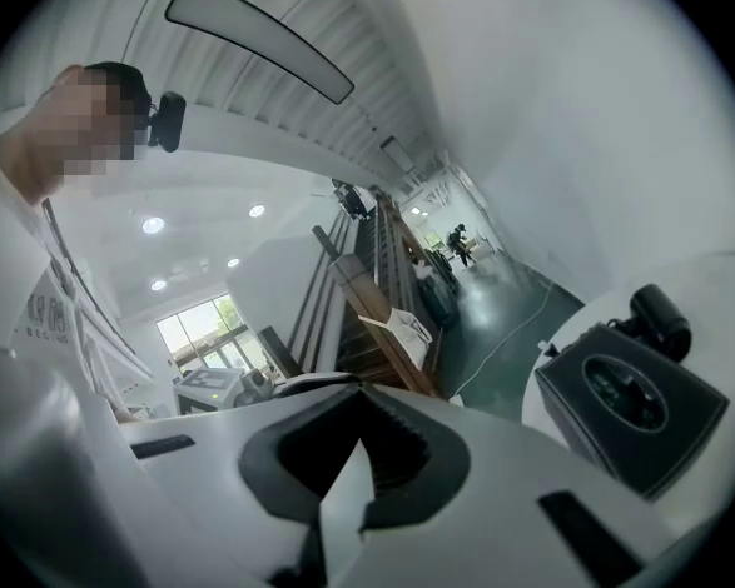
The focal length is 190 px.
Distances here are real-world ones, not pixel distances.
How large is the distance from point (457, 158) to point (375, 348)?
2.720m

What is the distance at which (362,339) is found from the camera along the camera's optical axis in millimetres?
2331

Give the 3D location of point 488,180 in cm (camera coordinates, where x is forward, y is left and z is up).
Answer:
(164.7, -130.5, 120.3)

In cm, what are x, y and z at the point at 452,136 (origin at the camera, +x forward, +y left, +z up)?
(163.7, -96.0, 173.7)

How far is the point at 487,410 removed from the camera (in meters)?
0.973

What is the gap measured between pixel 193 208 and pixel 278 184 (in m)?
2.473

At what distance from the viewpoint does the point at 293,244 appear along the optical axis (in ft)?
10.034

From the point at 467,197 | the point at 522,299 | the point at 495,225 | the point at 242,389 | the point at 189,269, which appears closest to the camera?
the point at 242,389

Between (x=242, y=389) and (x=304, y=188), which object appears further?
(x=304, y=188)

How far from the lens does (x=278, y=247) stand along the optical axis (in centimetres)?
279.2

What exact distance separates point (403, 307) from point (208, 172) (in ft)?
16.179

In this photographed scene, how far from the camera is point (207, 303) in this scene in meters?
6.182

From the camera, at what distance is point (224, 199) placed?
3.984m

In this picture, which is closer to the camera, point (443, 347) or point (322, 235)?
point (443, 347)

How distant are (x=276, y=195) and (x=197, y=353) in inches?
245.50

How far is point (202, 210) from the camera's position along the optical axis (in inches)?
147.65

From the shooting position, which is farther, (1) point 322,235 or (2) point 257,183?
(2) point 257,183

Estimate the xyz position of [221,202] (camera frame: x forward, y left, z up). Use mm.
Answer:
(3969, 3920, 2485)

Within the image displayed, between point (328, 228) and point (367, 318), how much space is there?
11.635 ft

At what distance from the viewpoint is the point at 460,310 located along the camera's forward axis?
266.2 centimetres

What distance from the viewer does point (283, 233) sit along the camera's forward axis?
307.1cm

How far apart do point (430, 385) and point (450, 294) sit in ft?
5.626

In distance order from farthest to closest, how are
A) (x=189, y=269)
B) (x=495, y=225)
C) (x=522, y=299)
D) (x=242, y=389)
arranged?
(x=189, y=269) → (x=495, y=225) → (x=522, y=299) → (x=242, y=389)
